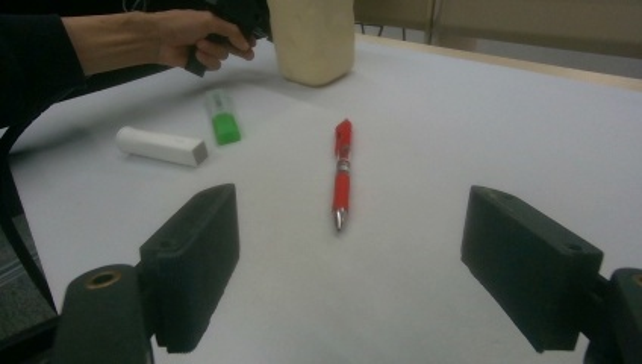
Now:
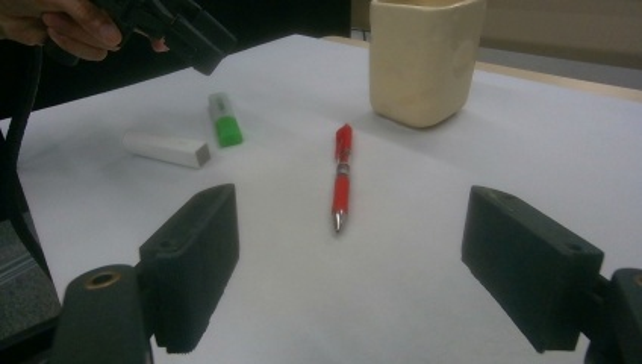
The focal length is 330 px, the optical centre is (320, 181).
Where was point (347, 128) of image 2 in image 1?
[347, 123]
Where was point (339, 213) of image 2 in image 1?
[340, 211]
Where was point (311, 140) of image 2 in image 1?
[310, 136]
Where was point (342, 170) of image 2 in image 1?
[343, 167]
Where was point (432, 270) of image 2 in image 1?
[435, 268]
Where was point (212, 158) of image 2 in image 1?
[210, 156]
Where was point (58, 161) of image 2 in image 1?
[53, 162]
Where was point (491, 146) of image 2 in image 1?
[493, 140]
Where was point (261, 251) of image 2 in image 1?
[261, 251]
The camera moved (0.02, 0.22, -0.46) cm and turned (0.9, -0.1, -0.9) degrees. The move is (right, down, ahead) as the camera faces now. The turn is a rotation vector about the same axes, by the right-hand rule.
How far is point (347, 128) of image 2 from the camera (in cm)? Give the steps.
In image 1: (347, 123)
Lens distortion: small
Corrected for the turn = (347, 123) rotated by (-0.9, 0.1, 0.9) degrees = (348, 129)
Shift in x = 348 - 347 = 1 px, too small to triangulate
Depth by eye: about 31.9 cm
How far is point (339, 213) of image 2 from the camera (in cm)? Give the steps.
In image 1: (340, 211)
Lens distortion: small
Corrected for the turn = (340, 211) rotated by (-0.9, 0.1, 0.9) degrees = (340, 217)
Shift in y = 217 - 213 = 4 px, too small to triangulate
Depth by eye: about 22.8 cm
